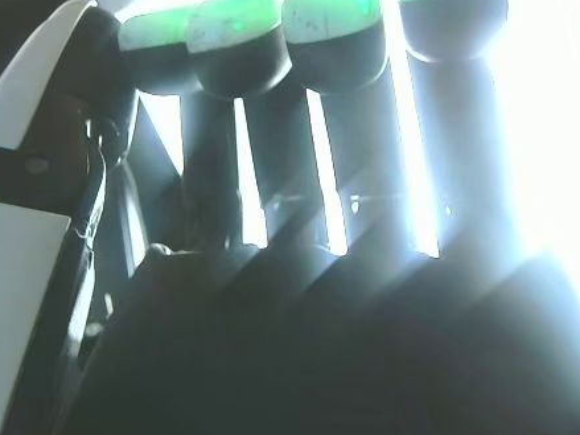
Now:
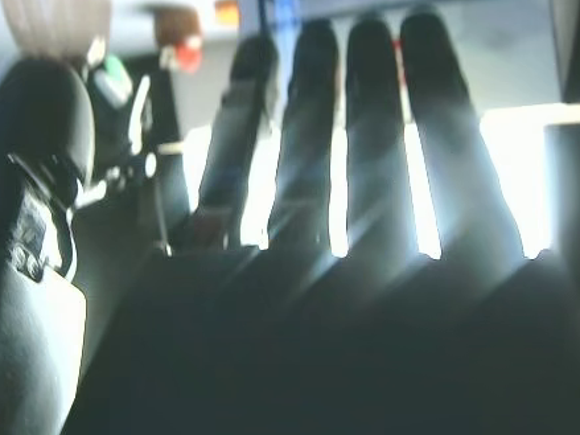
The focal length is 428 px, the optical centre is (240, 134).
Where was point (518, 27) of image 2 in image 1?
out of view
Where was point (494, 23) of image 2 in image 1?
out of view
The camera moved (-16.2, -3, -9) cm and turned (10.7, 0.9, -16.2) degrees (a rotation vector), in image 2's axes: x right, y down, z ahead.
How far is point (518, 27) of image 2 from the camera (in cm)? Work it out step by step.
Match in image 1: out of view, so can't triangulate
Depth: about 17.7 cm
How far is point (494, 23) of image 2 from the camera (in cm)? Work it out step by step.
Match in image 1: out of view, so can't triangulate
Depth: about 18.0 cm
